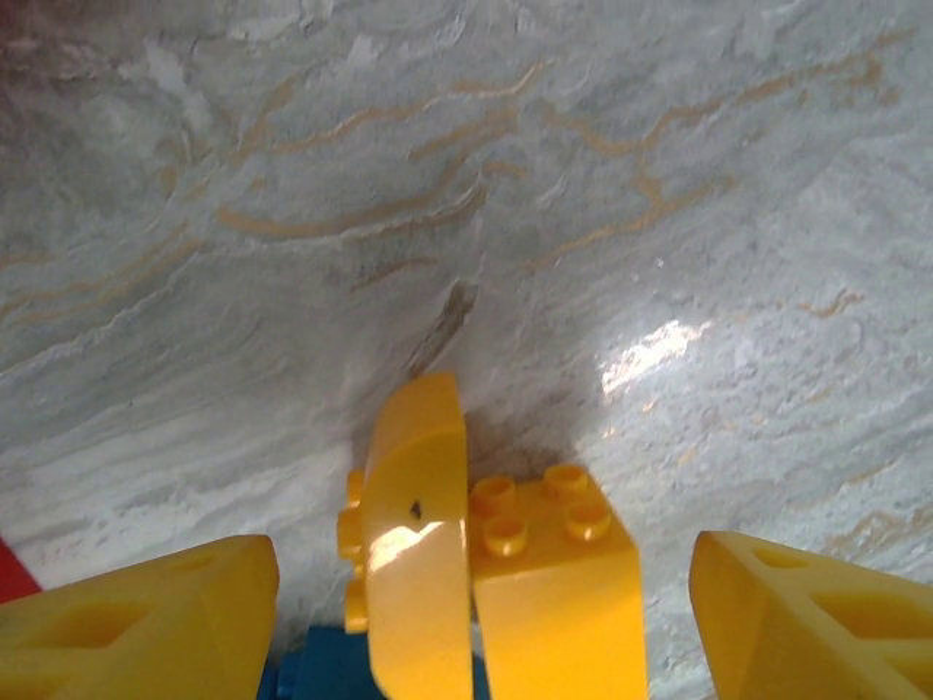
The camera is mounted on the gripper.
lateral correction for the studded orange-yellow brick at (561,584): right
